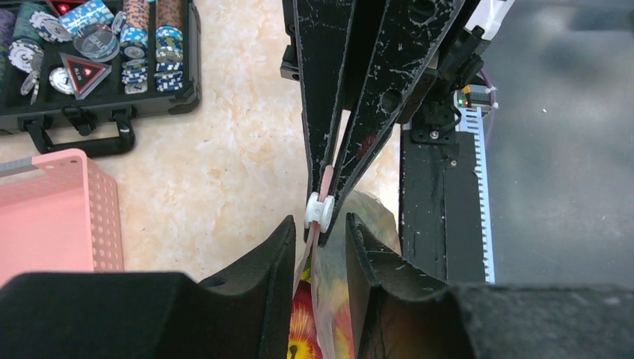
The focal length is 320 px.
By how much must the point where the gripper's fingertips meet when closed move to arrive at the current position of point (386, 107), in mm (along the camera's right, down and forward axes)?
(24, -47, -27)

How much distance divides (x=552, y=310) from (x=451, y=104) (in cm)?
53.7

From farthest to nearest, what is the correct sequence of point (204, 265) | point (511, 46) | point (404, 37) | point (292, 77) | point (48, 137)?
point (511, 46), point (48, 137), point (204, 265), point (292, 77), point (404, 37)

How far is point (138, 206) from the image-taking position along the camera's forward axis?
1.523 feet

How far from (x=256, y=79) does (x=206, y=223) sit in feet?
0.825

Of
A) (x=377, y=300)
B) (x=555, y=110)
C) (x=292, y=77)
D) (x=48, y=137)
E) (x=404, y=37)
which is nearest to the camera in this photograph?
(x=377, y=300)

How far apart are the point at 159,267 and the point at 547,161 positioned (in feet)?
1.964

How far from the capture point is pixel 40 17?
19.23 inches

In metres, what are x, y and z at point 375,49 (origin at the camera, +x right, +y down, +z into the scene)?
(0.018, -0.044, 0.109)

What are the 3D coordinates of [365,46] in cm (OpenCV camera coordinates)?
(1.5, -4.7, 11.4)

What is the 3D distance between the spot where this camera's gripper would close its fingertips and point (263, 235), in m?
0.322

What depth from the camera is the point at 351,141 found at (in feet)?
0.429

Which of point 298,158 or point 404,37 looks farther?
point 298,158

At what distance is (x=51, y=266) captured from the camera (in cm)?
43.3

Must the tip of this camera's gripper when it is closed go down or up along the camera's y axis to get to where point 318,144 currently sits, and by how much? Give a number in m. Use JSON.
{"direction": "up", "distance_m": 0.034}

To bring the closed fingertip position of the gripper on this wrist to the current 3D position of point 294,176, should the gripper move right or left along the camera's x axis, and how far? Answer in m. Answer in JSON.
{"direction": "left", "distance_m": 0.042}

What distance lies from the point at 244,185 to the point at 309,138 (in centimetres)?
36.4

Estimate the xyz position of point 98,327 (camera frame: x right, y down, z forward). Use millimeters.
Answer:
(-21, 14, 30)

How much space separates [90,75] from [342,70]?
519mm

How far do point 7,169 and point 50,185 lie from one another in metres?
0.057

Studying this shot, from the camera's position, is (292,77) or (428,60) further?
(292,77)

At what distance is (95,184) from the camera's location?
1.343 feet

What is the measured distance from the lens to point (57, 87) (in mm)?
470

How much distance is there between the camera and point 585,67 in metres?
0.565

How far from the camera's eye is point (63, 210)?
458 mm

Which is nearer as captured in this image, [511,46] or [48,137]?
[48,137]

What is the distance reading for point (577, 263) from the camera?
0.450m
